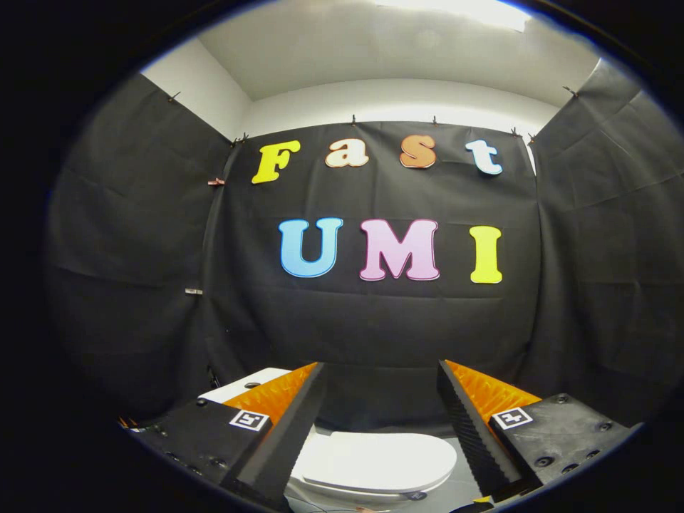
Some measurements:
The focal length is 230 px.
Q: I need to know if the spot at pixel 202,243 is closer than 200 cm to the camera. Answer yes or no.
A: Yes
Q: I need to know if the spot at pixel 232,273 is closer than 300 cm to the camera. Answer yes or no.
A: Yes
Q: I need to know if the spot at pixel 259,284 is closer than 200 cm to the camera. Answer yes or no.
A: Yes
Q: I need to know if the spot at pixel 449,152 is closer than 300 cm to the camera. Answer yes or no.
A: Yes
